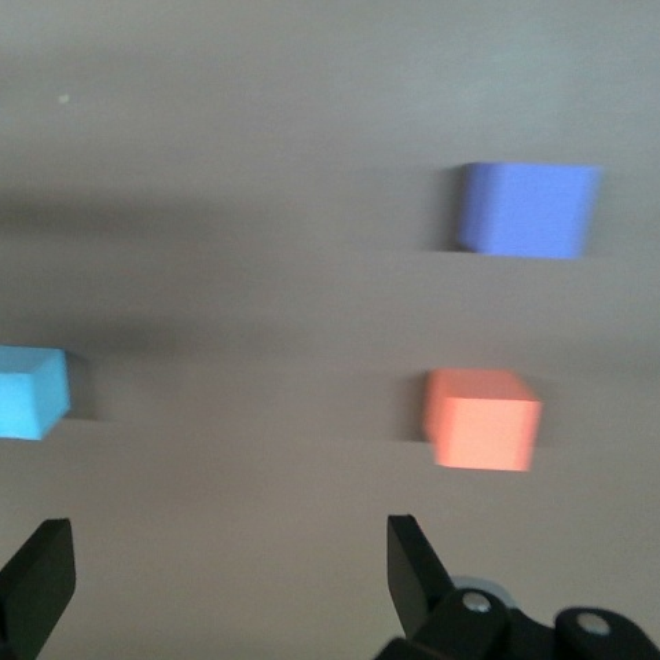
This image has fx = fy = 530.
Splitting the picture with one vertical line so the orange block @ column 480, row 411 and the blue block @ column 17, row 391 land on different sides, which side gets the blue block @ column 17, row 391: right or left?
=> left
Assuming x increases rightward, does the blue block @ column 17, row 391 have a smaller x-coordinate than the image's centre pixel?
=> yes
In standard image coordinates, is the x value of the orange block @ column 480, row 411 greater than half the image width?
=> yes
